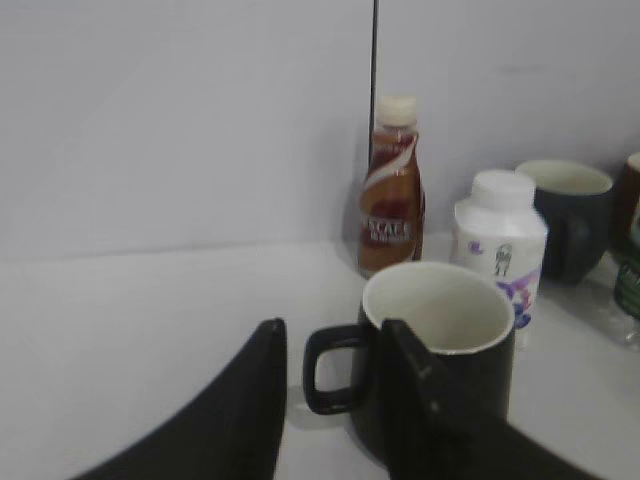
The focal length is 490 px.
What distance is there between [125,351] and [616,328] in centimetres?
35.9

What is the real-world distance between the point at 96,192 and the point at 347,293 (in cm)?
25.2

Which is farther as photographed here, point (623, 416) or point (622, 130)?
point (622, 130)

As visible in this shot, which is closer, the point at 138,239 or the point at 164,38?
the point at 164,38

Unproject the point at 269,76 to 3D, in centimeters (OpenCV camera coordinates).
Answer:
(-4.5, -13.0, 43.7)

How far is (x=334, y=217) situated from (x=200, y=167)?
0.462 ft

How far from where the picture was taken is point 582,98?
0.485 metres

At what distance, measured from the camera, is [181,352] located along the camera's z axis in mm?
358

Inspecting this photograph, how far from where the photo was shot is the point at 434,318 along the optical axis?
1.016 ft

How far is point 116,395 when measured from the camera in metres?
0.322

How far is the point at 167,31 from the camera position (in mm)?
412

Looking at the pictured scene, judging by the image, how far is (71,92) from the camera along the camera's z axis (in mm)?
424

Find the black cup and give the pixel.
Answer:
(444, 349)

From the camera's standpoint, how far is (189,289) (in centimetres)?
43.3

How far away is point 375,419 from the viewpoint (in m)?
0.268

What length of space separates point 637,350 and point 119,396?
35.6 cm

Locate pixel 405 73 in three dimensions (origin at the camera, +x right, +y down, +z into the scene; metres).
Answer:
(0.078, -0.137, 0.452)

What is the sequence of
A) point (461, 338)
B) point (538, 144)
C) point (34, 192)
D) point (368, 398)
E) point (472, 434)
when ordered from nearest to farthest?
1. point (472, 434)
2. point (368, 398)
3. point (461, 338)
4. point (34, 192)
5. point (538, 144)
